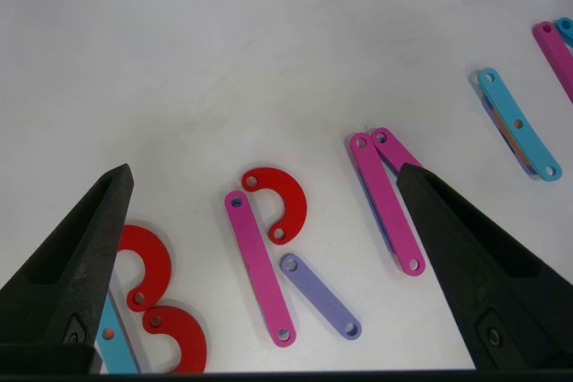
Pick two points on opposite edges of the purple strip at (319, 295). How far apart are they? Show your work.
True size ≈ 9.0 cm
Opposite edges: (283, 256), (358, 337)
Apparent size = √((358 − 283)² + (337 − 256)²) = 110 px
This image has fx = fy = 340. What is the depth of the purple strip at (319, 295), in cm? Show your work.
Distance = focal length × true size ÷ apparent size = 340 × 9.0 ÷ 110 = 27.8 cm
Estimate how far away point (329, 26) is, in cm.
33.2
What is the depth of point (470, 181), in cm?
31.3
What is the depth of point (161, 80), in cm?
31.2
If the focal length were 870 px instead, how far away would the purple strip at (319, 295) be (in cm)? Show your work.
Distance = focal length × true size ÷ apparent size = 870 × 9.0 ÷ 110 = 71.2 cm
